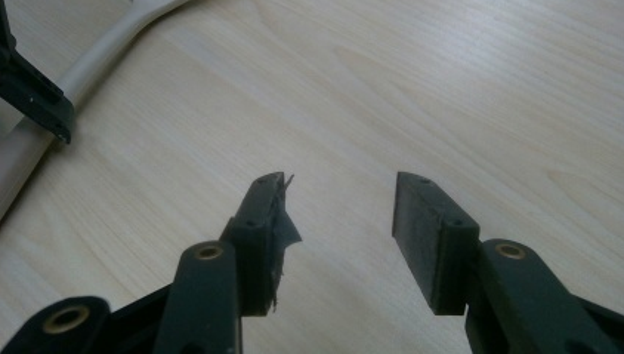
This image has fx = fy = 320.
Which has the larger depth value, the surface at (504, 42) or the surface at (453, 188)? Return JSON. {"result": "surface at (504, 42)"}
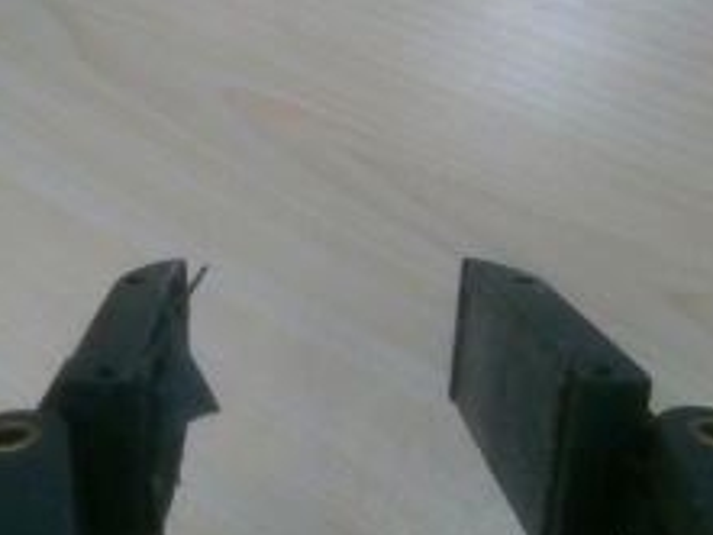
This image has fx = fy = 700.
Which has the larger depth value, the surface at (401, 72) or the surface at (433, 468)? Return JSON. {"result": "surface at (401, 72)"}
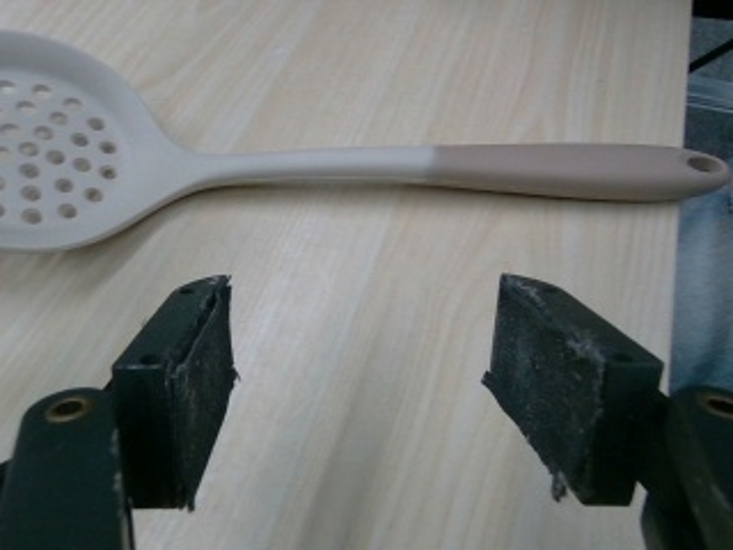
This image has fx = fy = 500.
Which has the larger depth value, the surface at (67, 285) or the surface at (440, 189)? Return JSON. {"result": "surface at (440, 189)"}
